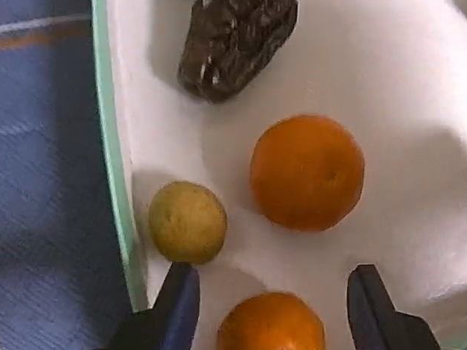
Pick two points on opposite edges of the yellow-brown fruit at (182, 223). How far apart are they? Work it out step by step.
Real size ~ 2.5 cm
Opposite edges: (147, 223), (227, 223)
Size in the image = 227 - 147 = 80 px
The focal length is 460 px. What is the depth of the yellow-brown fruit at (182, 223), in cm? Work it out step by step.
Distance = focal length * real size / size in the image = 460 * 2.5 / 80 = 14.4 cm
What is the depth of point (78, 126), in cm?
15.5
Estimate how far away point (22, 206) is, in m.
0.142
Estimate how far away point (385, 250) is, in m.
0.174
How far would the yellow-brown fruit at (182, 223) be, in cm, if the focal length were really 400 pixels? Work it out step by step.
Distance = focal length * real size / size in the image = 400 * 2.5 / 80 = 12.5 cm
